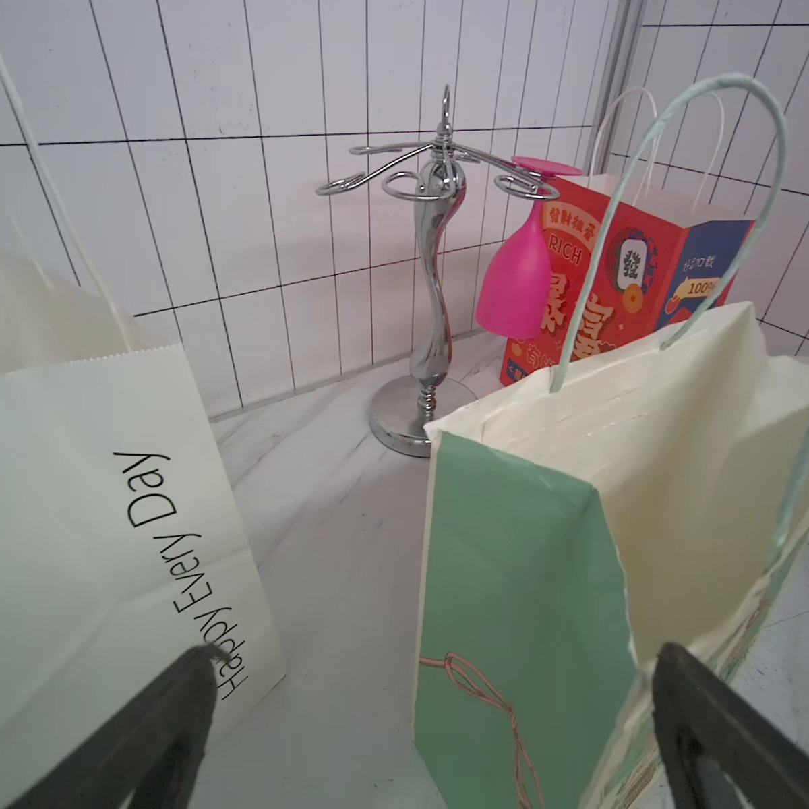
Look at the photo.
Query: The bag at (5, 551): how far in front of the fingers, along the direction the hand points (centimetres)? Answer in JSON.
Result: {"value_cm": 6.4}
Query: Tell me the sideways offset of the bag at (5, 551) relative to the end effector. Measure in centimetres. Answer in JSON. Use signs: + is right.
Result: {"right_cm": -15.1}
